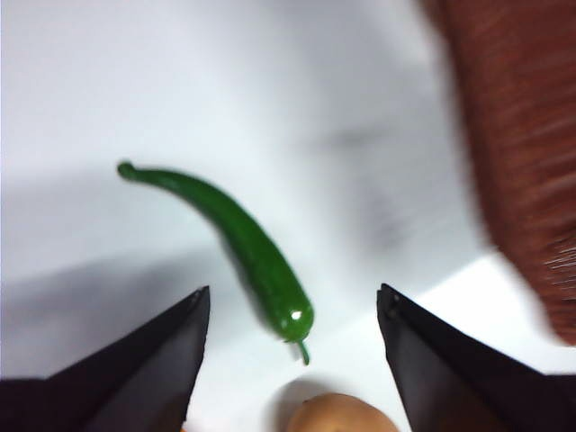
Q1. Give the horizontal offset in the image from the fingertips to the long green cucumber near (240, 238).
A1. Left 3.7 centimetres.

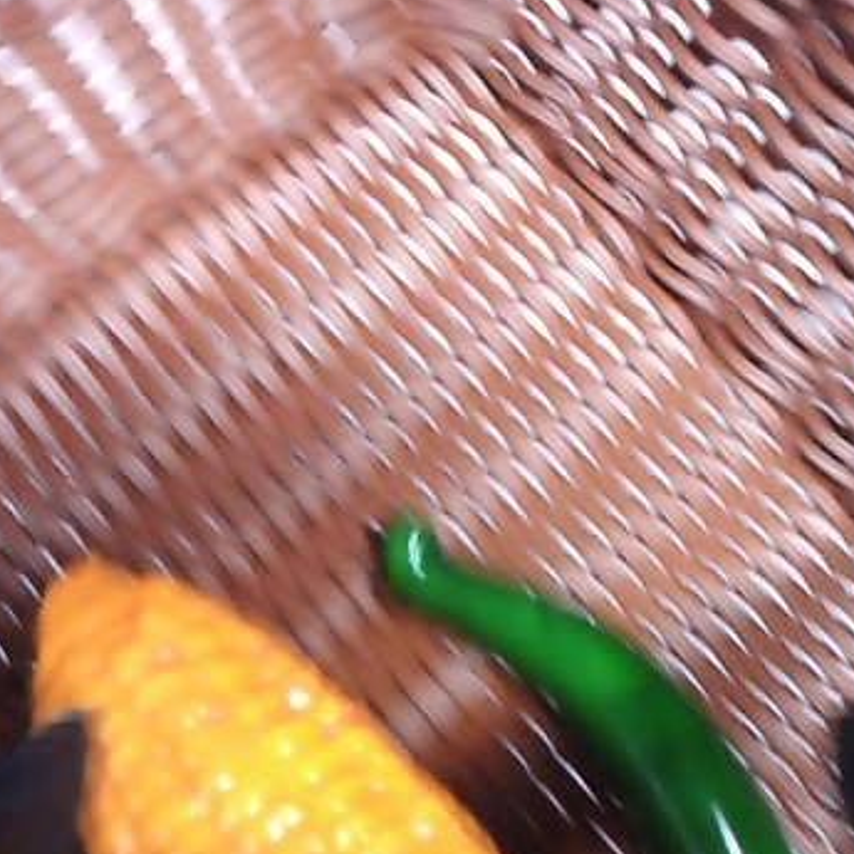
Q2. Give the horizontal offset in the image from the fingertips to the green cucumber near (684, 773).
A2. Right 3.4 centimetres.

